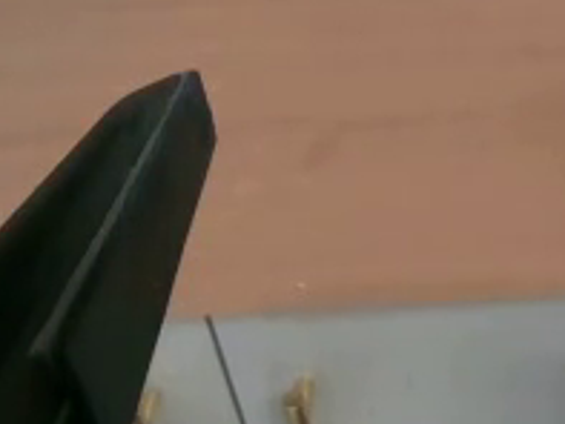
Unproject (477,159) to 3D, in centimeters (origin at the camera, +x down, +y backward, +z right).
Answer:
(-2.7, -47.1, 9.9)

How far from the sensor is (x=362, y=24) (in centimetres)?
57.4

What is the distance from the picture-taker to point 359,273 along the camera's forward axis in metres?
0.429

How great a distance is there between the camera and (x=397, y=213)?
45.3 cm

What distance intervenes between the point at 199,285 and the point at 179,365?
0.189 feet

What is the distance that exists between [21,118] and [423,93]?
21.9cm

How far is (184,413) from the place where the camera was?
51.4 cm

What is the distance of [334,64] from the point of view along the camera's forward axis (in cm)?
54.7

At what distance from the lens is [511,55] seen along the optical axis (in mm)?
529

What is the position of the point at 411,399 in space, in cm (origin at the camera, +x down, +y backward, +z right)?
(9.8, -49.5, 6.8)

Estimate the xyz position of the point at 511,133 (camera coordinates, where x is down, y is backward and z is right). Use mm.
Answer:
(-41, -481, 120)

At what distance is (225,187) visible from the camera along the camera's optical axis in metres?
0.480

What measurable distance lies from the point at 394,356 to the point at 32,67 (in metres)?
0.280

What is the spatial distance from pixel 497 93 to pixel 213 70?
0.527 feet

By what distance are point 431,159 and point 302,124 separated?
7.5 cm

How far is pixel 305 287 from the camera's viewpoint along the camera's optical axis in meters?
0.429

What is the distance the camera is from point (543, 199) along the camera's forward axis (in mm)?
444
